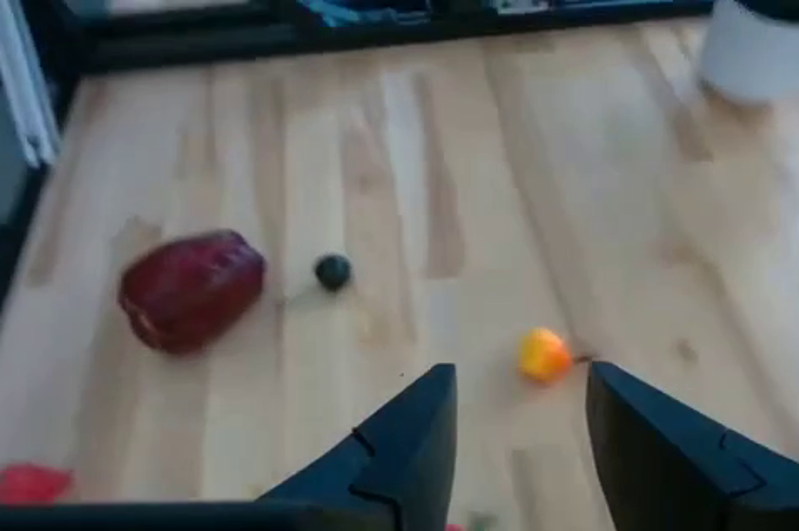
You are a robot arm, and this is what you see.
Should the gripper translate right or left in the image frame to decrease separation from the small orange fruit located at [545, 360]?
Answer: Right.
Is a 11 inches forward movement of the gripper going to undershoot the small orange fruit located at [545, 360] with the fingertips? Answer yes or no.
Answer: No.
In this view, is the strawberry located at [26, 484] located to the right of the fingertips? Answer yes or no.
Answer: No.
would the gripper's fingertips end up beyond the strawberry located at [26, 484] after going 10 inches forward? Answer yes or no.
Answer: Yes.
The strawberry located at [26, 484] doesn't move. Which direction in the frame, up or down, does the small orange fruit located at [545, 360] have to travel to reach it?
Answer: Down.
